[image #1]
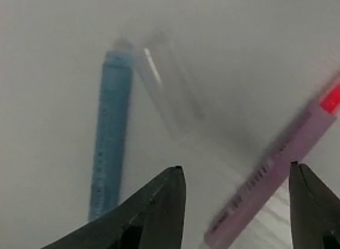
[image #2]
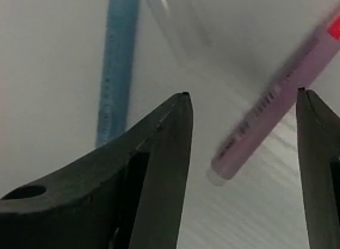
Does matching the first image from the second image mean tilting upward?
yes

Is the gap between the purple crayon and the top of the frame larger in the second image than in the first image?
no

